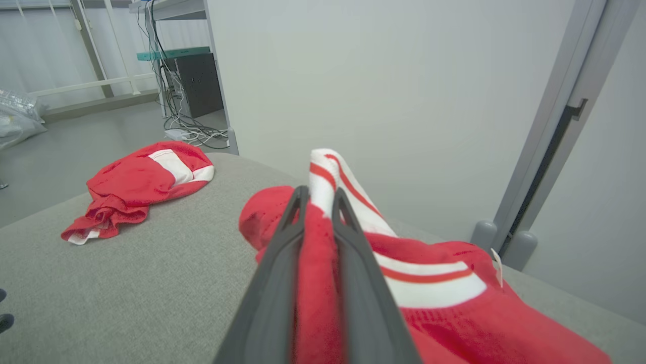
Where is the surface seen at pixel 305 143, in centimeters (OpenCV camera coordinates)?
(-5.1, -11.2, 78.4)

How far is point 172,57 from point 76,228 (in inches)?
63.26

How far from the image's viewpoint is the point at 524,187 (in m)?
0.450

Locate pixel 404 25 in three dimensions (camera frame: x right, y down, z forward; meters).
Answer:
(0.164, -0.302, 0.478)

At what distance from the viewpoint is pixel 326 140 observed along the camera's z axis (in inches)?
28.20

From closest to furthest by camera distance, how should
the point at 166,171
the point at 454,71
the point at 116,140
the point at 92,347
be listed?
the point at 92,347
the point at 166,171
the point at 454,71
the point at 116,140

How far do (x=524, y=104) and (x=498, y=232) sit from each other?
26.1 cm

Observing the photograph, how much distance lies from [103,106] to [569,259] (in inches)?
115.34

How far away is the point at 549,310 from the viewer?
22.7 centimetres

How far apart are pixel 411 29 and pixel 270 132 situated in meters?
0.553

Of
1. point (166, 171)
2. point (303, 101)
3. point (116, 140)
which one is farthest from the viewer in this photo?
point (116, 140)

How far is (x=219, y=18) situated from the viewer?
812 millimetres

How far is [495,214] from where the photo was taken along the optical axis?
0.497 metres

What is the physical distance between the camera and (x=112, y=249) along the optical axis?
0.283m

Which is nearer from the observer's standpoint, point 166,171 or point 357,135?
point 166,171

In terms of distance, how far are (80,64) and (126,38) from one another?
0.424 m

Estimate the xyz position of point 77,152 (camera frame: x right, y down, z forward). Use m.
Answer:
(-1.455, -0.158, 1.419)

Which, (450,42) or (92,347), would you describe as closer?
(92,347)

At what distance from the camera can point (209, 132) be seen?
1682 mm

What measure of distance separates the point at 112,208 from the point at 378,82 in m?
0.532

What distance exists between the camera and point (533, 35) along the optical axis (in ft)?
1.195

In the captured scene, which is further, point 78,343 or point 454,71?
point 454,71

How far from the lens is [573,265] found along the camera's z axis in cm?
44.2
